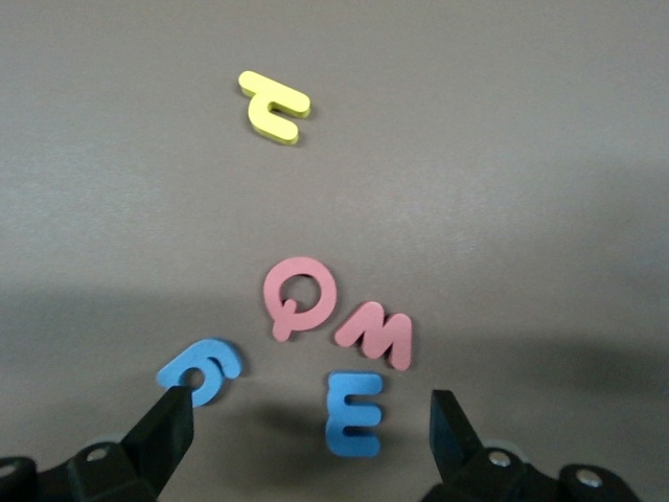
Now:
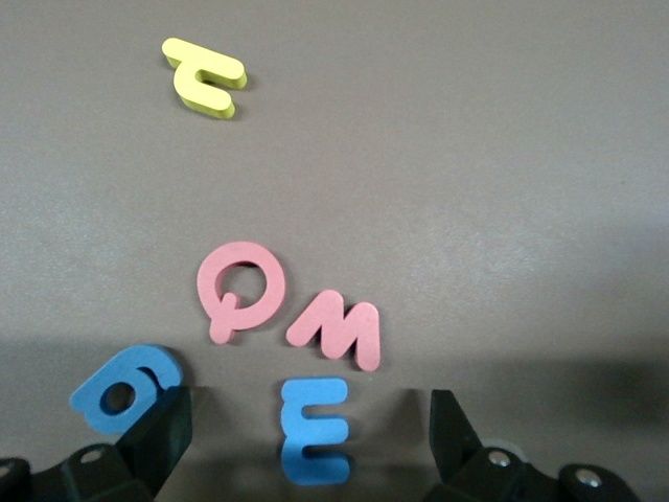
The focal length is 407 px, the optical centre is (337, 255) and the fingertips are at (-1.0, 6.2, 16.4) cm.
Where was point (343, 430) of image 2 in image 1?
[377, 416]
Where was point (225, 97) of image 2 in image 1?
[292, 129]
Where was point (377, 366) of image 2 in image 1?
[408, 366]
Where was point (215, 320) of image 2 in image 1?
[278, 322]
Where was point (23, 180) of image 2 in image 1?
[116, 190]
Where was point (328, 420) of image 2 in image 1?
[365, 407]
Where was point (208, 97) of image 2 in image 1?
[278, 128]
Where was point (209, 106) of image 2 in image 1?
[278, 135]
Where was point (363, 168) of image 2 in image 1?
[405, 195]
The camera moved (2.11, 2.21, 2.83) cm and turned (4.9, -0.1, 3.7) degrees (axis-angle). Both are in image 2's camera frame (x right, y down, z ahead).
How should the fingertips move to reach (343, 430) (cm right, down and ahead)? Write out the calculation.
Match in image 1: (377, 416)
Lens distortion: small
Without the rotation = (377, 416) rotated by (-4.9, 0.1, -3.7) degrees = (391, 455)
Disparity in x = 391 - 343 = 48 px
Pixels from centre = 391 - 337 = 54 px
Depth = (focal length * move right - pixels from centre * move ahead) / disparity = (407 * 2.11 - 54 * 2.83) / 48 = (858.77 - 152.82) / 48 = 705.95 / 48 = 14.7 cm
Right of the camera = (x - centre x) * depth / focal length = (343 - 337) * 14.7 / 407 = 0.2 cm
Down from the camera = (y - centre y) * depth / focal length = (430 - 255) * 14.7 / 407 = 6.3 cm
Offset = (right, down, depth) - fingertips = (0.2, 6.3, 14.7) - (-1.0, 6.2, 16.4) = (1.2, 0.1, -1.7) cm
Between the fingers? yes
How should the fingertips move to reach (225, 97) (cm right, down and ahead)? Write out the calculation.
Match in image 1: (292, 129)
Lens distortion: small
Without the rotation = (292, 129) rotated by (-4.9, 0.1, -3.7) degrees = (287, 169)
Disparity in y = 169 - 97 = 72 px
Pixels from centre = 169 - 255 = -86 px
Depth = (focal length * move down - pixels from centre * move ahead) / disparity = (407 * 2.21 - (-86) * 2.83) / 72 = (899.47 - (-243.38)) / 72 = 1142.85 / 72 = 15.9 cm
Right of the camera = (x - centre x) * depth / focal length = (225 - 337) * 15.9 / 407 = -4.4 cm
Down from the camera = (y - centre y) * depth / focal length = (97 - 255) * 15.9 / 407 = -6.2 cm
Offset = (right, down, depth) - fingertips = (-4.4, -6.2, 15.9) - (-1.0, 6.2, 16.4) = (-3.4, -12.4, -0.5) cm
Between the fingers? no
